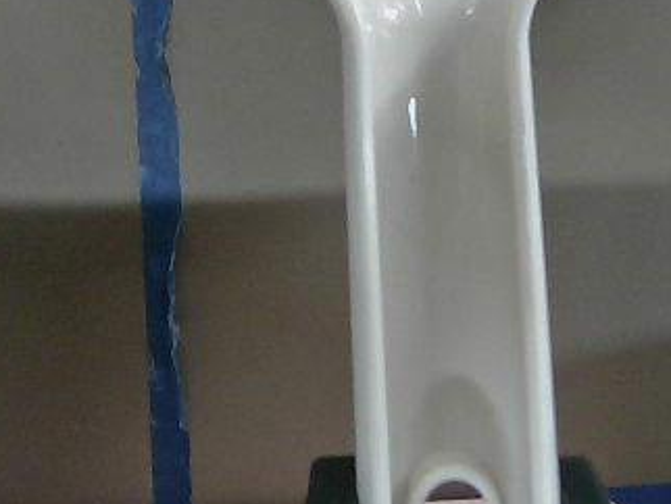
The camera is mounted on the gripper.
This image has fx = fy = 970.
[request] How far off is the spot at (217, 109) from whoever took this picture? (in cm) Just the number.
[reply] 24.8
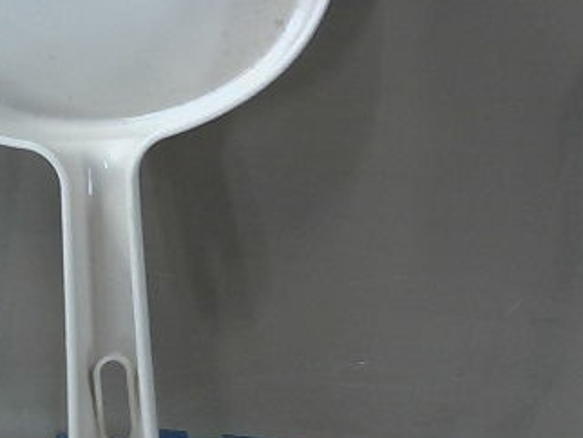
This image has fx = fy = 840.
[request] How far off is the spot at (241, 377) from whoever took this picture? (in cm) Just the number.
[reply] 39.1
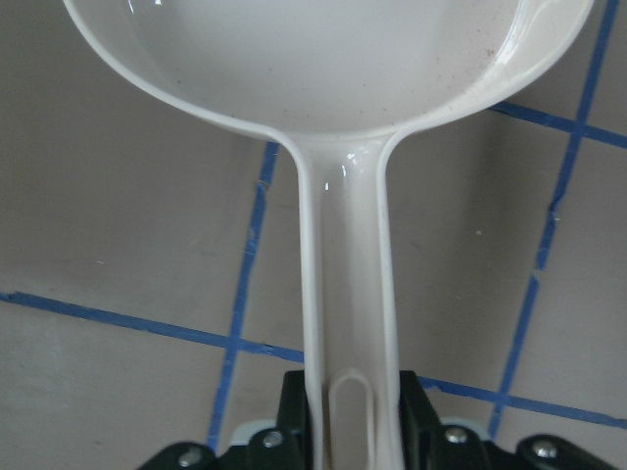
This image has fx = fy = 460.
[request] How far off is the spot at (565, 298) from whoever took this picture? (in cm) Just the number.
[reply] 37.5
